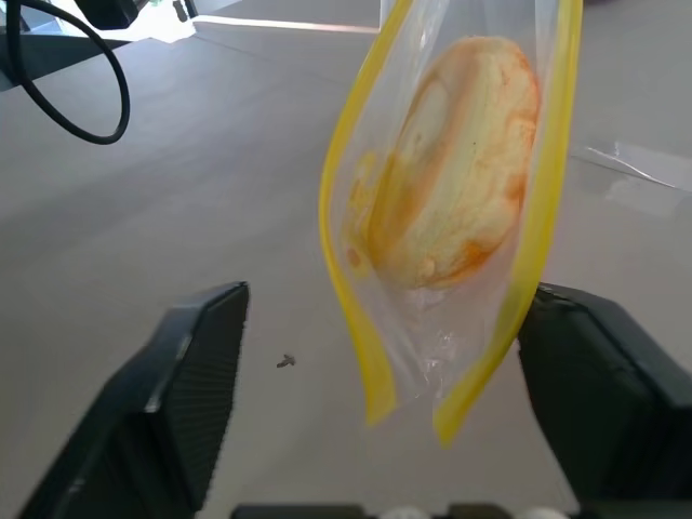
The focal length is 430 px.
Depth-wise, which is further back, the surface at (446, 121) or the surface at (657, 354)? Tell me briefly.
The farther one is the surface at (446, 121).
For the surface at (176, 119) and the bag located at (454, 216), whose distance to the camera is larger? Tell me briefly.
My answer is the surface at (176, 119).
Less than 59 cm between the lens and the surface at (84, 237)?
Yes.
